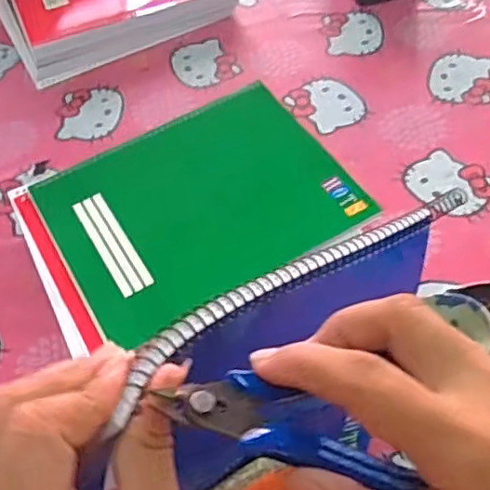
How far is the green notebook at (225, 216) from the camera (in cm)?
57.7
